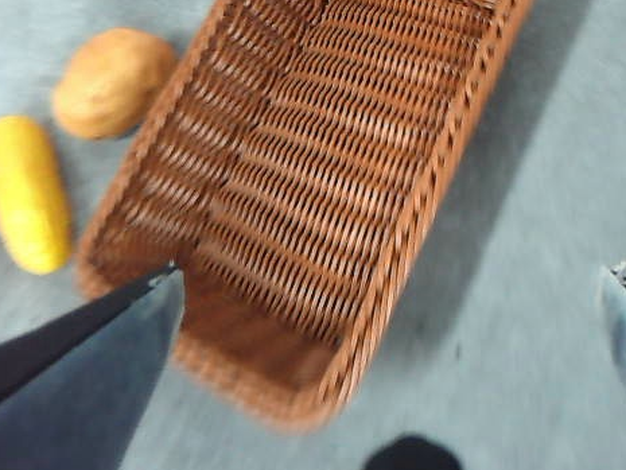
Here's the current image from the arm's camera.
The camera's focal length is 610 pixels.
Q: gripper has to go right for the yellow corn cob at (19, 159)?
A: no
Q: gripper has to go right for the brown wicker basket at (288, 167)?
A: no
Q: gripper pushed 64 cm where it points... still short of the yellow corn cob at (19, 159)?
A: no
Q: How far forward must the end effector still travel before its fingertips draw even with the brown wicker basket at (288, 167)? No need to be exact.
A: 23 cm
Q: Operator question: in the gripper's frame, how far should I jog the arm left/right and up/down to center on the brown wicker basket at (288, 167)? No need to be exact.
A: left: 7 cm, down: 6 cm
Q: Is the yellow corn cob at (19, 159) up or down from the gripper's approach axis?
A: down
